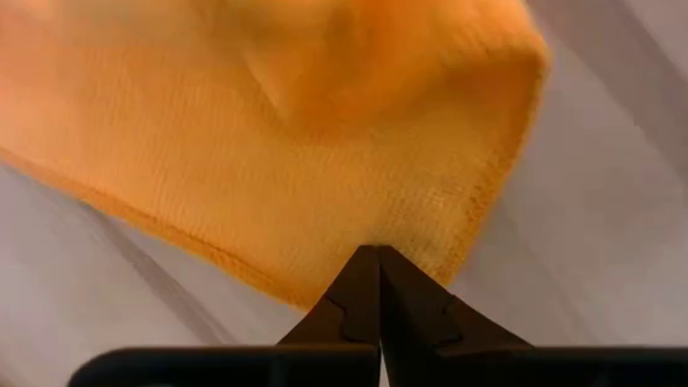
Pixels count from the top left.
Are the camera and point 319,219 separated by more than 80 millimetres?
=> Yes
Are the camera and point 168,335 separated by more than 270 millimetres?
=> No
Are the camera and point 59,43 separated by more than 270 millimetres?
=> No
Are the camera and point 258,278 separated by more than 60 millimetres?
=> Yes
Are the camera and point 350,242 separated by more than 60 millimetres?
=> Yes
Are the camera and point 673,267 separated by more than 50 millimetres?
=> Yes
